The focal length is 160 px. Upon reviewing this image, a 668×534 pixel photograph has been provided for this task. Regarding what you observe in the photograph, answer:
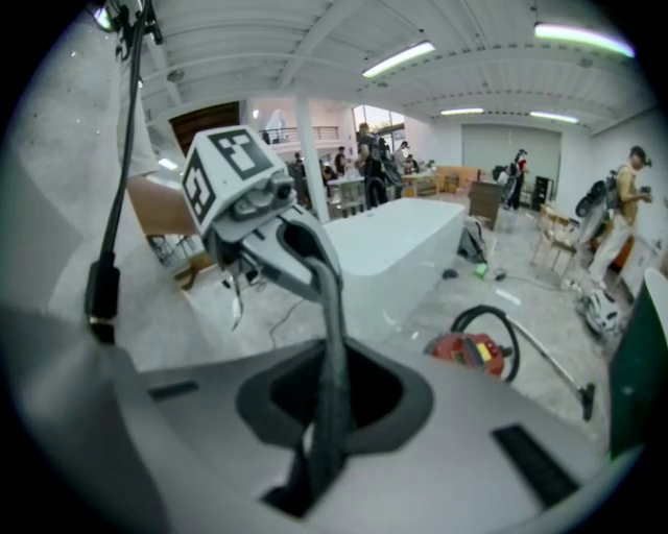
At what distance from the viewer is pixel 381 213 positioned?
1291 mm

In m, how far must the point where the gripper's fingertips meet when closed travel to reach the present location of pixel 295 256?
0.079

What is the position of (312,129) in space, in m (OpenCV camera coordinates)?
(-0.504, -2.500, 2.389)

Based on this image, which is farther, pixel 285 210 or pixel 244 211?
pixel 285 210

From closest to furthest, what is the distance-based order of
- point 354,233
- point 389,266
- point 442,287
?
point 389,266 < point 354,233 < point 442,287

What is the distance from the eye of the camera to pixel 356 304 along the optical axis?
0.677 metres

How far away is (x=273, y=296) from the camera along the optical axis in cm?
143.6

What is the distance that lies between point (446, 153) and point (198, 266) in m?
7.787

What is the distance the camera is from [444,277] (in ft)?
4.185

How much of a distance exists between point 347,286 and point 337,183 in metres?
2.941

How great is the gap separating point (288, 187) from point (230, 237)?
78 millimetres

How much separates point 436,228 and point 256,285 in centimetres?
178.2

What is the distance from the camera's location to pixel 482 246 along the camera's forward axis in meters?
1.295

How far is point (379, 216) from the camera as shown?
1.221 meters

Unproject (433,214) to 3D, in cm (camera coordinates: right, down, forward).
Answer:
(74.9, -38.8, 110.7)

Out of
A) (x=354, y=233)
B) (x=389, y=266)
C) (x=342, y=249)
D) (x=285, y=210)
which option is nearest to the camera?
(x=285, y=210)

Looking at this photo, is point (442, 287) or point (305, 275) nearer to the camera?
point (305, 275)

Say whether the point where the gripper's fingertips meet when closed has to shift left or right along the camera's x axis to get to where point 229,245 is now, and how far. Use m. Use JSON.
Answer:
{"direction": "left", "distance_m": 0.092}

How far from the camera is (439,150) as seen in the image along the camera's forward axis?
4400 millimetres

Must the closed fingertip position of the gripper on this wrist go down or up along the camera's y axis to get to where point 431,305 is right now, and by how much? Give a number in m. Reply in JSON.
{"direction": "down", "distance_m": 0.267}

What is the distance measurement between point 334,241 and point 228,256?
2.586ft

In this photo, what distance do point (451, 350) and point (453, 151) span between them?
21.965 feet

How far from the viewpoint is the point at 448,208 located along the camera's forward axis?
121.2 cm

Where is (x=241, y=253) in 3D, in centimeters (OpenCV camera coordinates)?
(-9.1, -0.8, 13.2)

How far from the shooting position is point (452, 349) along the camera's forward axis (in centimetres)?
39.5

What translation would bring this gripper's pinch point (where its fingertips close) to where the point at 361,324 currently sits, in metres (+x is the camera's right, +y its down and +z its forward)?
(0.113, 0.244, 0.608)

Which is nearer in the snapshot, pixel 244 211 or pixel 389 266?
pixel 244 211
